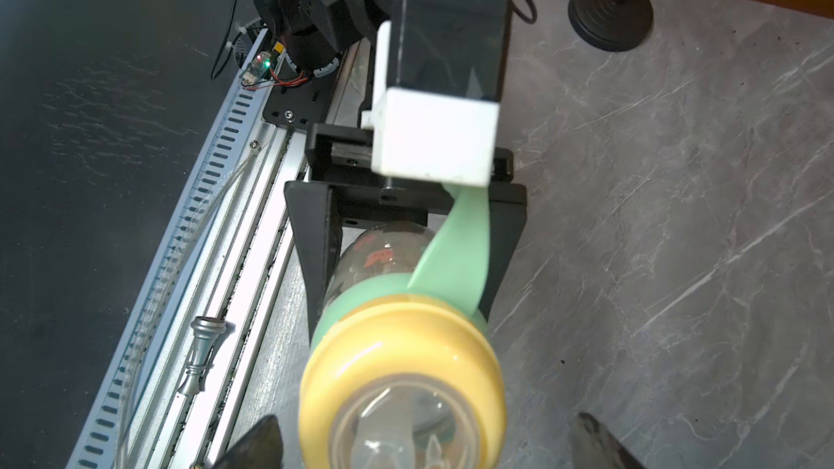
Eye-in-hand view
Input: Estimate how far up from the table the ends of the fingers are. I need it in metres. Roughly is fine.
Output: 0.27
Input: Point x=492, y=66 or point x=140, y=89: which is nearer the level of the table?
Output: point x=140, y=89
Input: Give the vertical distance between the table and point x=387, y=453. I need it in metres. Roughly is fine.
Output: 0.28
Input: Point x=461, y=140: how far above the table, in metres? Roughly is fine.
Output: 0.30
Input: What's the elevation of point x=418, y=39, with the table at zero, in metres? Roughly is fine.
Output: 0.31
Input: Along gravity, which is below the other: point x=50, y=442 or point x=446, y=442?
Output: point x=50, y=442
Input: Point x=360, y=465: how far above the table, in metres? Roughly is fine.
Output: 0.28
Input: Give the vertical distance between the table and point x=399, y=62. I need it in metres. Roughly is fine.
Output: 0.31
